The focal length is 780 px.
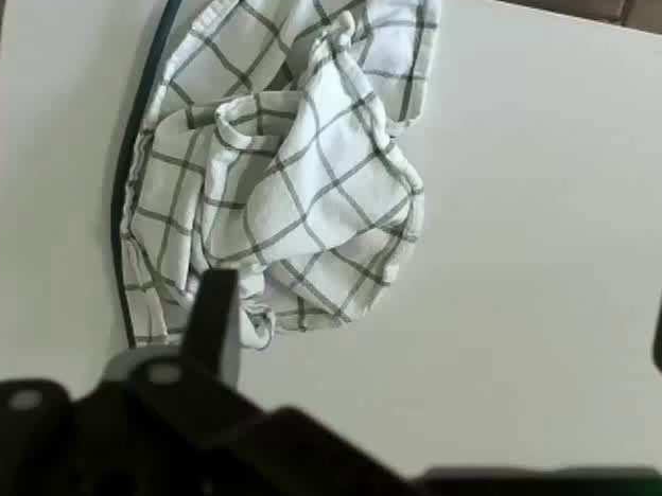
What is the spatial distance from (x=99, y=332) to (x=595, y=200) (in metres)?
0.37

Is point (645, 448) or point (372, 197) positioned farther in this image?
point (645, 448)

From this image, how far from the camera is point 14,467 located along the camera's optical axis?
0.310 ft

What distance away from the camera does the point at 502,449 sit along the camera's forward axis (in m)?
0.59

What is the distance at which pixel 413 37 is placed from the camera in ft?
1.66

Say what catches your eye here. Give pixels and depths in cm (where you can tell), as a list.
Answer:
- blue cable (157, 52)
- checked cloth (300, 167): 48.3 cm

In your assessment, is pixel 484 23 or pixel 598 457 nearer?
pixel 484 23

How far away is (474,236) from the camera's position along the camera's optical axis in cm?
54.4

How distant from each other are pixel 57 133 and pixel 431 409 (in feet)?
1.12

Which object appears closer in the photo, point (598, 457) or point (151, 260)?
point (151, 260)

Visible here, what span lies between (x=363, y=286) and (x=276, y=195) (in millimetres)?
111

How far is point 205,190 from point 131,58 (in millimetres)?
118

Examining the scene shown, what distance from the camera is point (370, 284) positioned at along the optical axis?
554 mm

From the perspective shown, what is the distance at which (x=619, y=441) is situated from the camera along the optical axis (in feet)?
1.90

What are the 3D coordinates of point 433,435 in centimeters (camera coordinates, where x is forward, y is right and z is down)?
(59.3, 7.6, 14.0)

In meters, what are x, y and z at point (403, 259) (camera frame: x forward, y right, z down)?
(0.543, 0.050, 0.007)

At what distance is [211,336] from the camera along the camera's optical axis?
13.1cm

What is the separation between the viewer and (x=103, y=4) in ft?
1.71
